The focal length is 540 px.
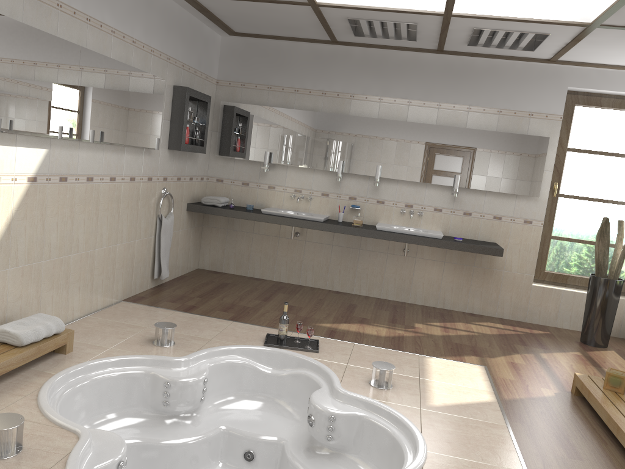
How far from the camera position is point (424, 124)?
555 centimetres

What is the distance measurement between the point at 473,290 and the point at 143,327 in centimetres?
340

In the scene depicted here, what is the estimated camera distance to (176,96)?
4.97 m

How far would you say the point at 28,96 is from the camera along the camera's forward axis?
306 centimetres

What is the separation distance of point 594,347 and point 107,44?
16.0 ft

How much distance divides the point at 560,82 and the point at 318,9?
260 cm

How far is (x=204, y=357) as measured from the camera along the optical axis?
3.61m

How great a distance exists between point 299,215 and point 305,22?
1.84m

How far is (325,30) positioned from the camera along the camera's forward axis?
504cm

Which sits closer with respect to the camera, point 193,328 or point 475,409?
point 475,409

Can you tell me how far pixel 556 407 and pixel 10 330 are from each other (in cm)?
333

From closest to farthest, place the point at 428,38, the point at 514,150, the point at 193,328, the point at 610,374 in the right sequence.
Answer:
the point at 610,374 < the point at 193,328 < the point at 428,38 < the point at 514,150

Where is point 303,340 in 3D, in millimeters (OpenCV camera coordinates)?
(-72, 808, 4132)

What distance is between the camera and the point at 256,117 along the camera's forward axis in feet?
19.2

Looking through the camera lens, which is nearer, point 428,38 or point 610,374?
point 610,374

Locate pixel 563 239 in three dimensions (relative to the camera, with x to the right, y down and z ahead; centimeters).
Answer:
(263, 5, 566)

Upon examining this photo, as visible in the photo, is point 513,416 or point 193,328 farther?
point 193,328

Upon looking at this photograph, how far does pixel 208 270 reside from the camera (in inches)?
244

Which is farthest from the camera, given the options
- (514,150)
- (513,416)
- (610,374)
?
(514,150)

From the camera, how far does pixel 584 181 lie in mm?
5581

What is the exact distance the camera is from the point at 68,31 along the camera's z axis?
11.3 ft

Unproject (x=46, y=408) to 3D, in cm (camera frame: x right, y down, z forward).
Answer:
(-129, 84, 261)

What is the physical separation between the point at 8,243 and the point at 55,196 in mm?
483
